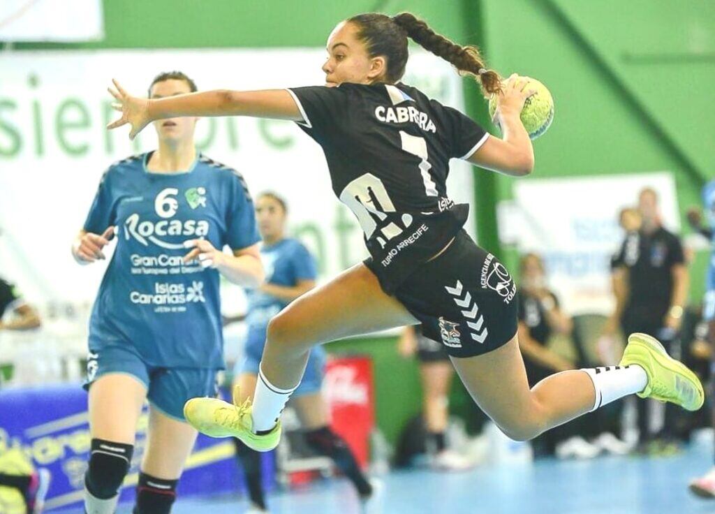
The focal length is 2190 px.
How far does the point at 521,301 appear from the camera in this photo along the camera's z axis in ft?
62.0

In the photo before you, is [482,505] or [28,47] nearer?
[482,505]

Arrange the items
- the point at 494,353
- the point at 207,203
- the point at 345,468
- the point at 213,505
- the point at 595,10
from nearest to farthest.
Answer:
the point at 494,353 < the point at 207,203 < the point at 345,468 < the point at 213,505 < the point at 595,10

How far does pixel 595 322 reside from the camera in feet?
67.5

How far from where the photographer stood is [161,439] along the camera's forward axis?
8134 millimetres

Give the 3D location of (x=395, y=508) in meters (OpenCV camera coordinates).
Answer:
(0.24, 1.61, 13.96)

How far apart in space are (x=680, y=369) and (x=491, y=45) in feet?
41.9

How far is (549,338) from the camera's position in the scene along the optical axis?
19.3 meters

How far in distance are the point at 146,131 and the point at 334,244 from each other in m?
2.33

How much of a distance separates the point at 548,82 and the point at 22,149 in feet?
19.1

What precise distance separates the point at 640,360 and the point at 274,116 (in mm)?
2231

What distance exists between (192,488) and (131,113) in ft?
30.9

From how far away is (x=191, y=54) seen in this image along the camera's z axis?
19.1 metres

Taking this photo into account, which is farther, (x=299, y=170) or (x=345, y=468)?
(x=299, y=170)

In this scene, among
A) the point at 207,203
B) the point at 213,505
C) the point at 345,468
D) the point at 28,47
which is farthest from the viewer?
the point at 28,47

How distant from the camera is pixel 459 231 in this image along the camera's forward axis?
7275mm

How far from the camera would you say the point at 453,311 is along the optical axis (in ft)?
23.1

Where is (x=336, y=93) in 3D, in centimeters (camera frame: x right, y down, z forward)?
(-7, -53, 702)

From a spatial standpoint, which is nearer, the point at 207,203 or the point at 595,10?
the point at 207,203

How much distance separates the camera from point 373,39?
7261 millimetres

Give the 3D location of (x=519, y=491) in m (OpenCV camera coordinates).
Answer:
(1.11, 1.61, 15.04)

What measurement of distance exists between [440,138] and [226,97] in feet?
3.02

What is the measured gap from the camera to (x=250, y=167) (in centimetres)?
1918
